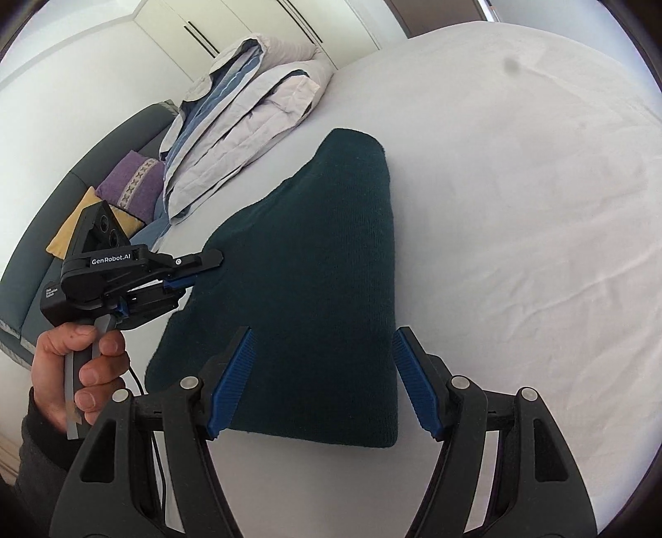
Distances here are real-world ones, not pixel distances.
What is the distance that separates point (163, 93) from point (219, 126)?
170.8cm

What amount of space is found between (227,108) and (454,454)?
763mm

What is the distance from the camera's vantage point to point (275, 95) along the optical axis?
0.496m

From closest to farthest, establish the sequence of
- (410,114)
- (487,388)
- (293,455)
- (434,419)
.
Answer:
(434,419) → (487,388) → (293,455) → (410,114)

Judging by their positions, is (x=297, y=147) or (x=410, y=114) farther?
(x=297, y=147)

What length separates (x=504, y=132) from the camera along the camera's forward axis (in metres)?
0.188

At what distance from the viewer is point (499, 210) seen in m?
0.155

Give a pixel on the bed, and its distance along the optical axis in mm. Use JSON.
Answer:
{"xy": [517, 207], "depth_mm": 146}

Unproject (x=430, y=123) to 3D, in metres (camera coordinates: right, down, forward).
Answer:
(0.130, -0.184, 0.266)

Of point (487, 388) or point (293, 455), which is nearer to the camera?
point (487, 388)

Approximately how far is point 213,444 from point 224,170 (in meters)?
0.644

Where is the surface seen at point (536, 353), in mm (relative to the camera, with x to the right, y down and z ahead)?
(109, 43, 96)

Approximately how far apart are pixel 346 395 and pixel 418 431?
0.047 meters

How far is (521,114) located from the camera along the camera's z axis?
0.185 meters

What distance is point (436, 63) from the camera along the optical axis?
39.5 centimetres

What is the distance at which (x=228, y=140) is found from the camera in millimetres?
587

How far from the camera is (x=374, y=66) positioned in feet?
2.068

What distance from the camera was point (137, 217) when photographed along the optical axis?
103.5 cm
